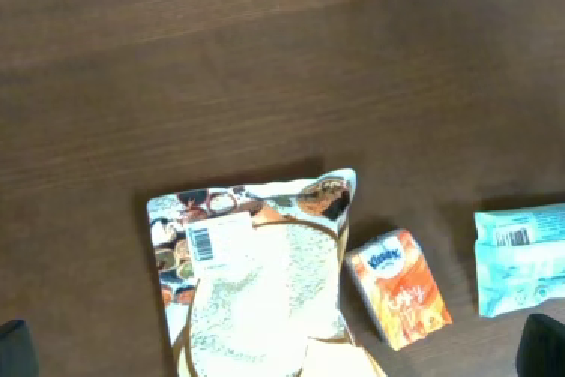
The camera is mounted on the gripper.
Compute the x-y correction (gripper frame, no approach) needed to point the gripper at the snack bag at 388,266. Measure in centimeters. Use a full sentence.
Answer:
To line the gripper up with the snack bag at 388,266 in its own frame, it should move 7.8 cm to the right and 14.2 cm down.
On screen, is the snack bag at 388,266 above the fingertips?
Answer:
Yes.
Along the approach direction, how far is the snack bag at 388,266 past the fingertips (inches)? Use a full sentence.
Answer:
The approach depth from the fingertips to the snack bag at 388,266 is about 8.4 in.
